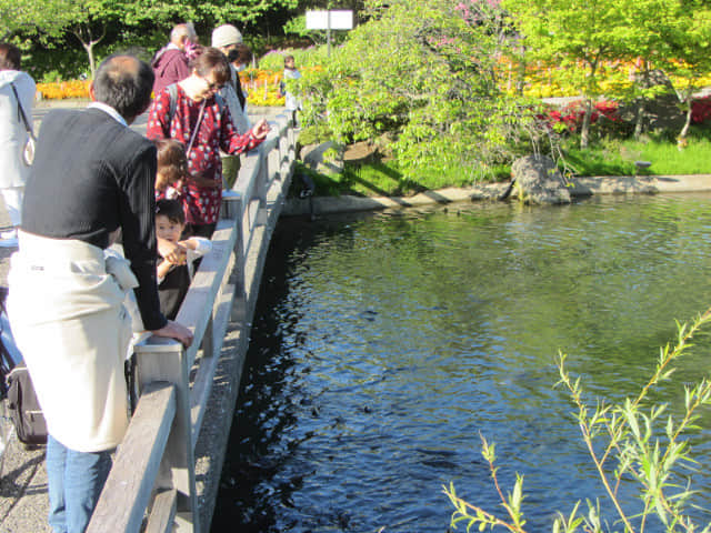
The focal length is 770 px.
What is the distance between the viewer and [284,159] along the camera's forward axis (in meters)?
13.6

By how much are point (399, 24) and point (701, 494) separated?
1298 centimetres

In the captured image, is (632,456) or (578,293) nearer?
(632,456)

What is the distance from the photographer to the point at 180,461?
120 inches

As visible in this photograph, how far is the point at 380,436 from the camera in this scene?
246 inches

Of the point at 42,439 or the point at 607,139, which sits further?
the point at 607,139

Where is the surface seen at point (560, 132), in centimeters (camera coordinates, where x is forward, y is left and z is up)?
(2142, -567, 370)

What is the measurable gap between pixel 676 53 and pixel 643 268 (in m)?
11.8

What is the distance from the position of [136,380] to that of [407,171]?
46.8 ft

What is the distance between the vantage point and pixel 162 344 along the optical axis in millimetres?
2725

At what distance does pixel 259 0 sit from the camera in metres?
41.4

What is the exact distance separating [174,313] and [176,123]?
1.37 m

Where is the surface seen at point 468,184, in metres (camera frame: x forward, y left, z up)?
(18.08, -2.63, 1.91)

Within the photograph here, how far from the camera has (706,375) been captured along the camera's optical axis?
7.62 metres

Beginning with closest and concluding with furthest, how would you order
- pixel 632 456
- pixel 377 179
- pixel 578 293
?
pixel 632 456, pixel 578 293, pixel 377 179

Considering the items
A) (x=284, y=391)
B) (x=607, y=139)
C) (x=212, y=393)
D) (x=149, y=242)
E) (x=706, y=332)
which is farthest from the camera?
(x=607, y=139)

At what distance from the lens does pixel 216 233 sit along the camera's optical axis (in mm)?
4590

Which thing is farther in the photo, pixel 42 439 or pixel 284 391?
pixel 284 391

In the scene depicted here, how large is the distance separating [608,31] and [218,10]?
26.3m

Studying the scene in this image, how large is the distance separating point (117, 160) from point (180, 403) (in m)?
0.93

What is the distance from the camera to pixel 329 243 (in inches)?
544

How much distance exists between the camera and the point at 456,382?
7418 mm

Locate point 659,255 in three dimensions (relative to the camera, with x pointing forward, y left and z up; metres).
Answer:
(12.41, -4.87, 0.17)
